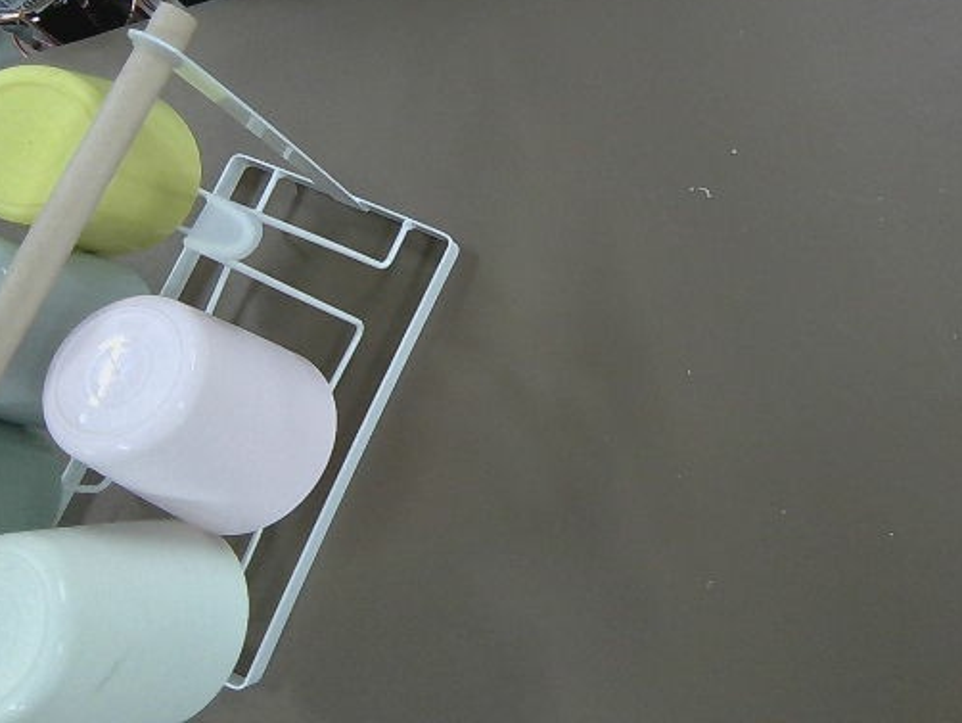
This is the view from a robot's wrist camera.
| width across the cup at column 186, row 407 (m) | 0.065 |
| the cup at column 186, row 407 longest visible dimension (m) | 0.101 |
